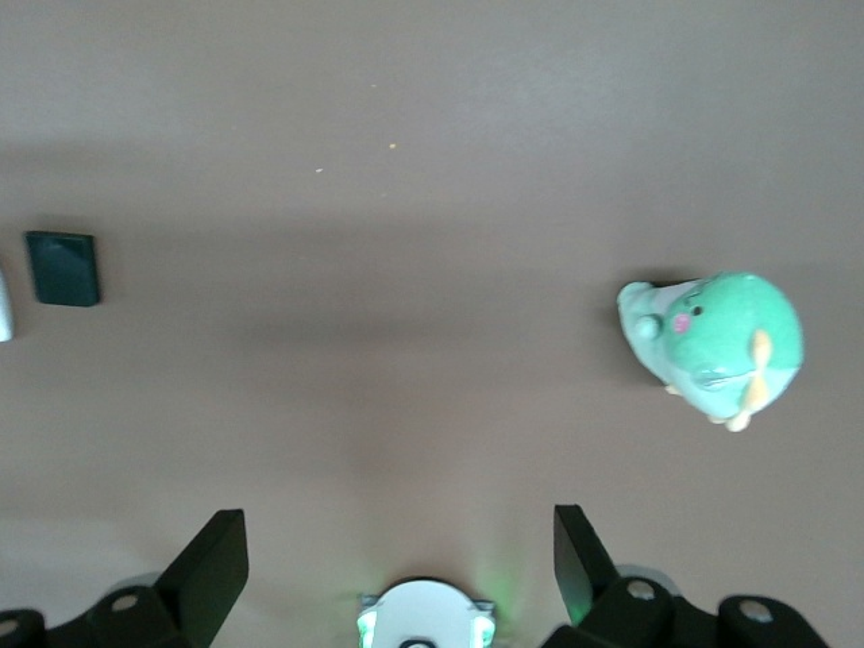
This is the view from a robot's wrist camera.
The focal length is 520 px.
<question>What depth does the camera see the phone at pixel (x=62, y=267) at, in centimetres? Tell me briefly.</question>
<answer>From where the picture was taken, the phone at pixel (x=62, y=267) is about 58.7 centimetres away.</answer>
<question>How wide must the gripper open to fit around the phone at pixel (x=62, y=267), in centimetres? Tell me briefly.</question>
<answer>The width across the phone at pixel (x=62, y=267) works out to 7.5 centimetres.</answer>
